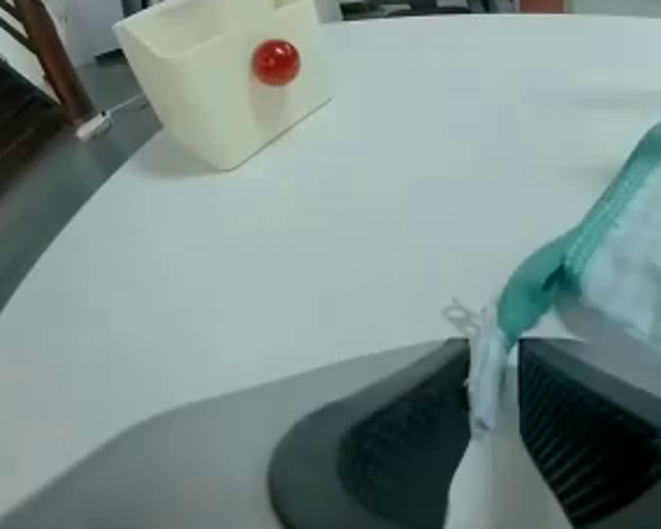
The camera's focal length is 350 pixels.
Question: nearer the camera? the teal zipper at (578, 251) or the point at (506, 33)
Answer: the teal zipper at (578, 251)

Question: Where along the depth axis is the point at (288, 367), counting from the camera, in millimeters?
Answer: 146 mm

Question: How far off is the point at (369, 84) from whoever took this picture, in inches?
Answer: 10.5 in

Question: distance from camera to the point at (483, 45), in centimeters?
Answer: 26.3 cm

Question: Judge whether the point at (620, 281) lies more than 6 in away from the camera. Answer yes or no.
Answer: no

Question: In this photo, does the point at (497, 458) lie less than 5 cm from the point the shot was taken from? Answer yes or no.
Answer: no

